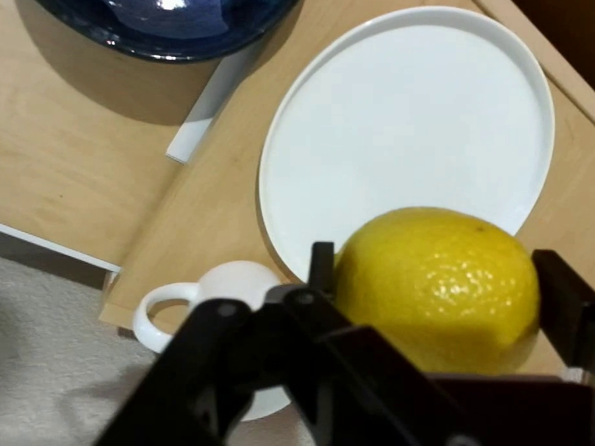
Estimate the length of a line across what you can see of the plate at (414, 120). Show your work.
Real size: about 24.4 cm
Edge pixels: (259, 166), (551, 101)
Apparent size = sqrt((551 - 259)^2 + (166 - 101)^2) = 299 px
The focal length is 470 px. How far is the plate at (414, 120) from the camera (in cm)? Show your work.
Distance = focal length * real size / apparent size = 470 * 24.4 / 299 = 38.4 cm
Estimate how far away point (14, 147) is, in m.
0.35
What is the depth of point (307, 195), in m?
0.39
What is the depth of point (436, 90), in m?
0.38
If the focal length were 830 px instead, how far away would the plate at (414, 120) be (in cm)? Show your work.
Distance = focal length * real size / apparent size = 830 * 24.4 / 299 = 67.7 cm
